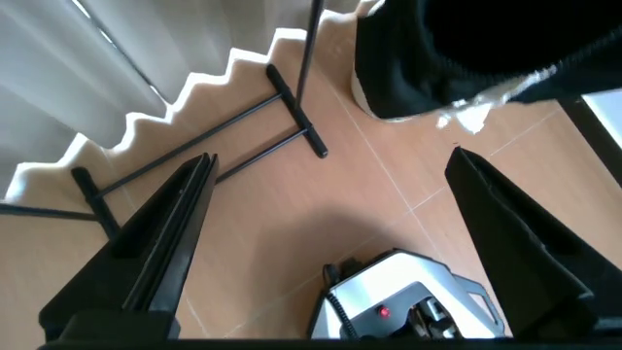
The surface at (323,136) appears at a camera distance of 121 cm.
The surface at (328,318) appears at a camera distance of 84 cm.
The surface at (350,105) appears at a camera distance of 124 cm.
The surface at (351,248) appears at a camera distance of 115 cm.
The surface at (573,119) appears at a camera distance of 132 cm.
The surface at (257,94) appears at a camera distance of 121 cm.
